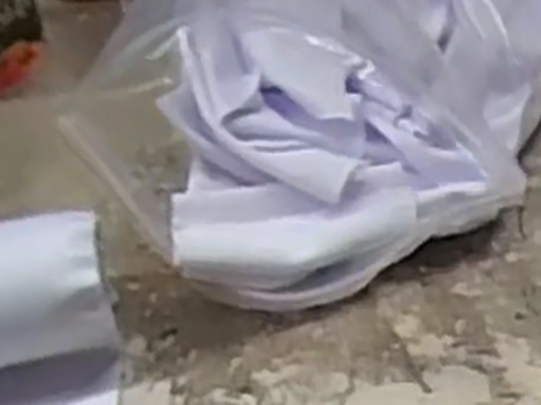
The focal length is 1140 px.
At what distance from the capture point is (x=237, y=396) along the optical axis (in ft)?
1.598

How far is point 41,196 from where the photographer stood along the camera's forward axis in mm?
605

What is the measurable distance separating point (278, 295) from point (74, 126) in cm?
11.6

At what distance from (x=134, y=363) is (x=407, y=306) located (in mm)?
120

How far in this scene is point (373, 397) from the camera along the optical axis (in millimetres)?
478

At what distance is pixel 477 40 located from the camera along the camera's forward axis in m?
0.543

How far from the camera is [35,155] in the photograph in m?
0.623

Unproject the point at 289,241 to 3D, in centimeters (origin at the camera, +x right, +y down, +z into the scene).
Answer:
(0.9, 1.7, 50.5)

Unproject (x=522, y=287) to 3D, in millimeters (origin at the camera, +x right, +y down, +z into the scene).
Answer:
(114, 39, 509)

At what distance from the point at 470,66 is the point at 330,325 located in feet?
0.459

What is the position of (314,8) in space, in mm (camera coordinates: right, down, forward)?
(21, -93, 545)

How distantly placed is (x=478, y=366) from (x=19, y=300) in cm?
18.7

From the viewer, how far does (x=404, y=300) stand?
511mm

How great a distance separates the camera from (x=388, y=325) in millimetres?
503

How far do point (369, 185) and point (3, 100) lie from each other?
236 millimetres

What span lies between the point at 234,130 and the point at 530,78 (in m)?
0.154

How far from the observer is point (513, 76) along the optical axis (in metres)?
0.549

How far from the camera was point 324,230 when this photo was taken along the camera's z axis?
19.75 inches
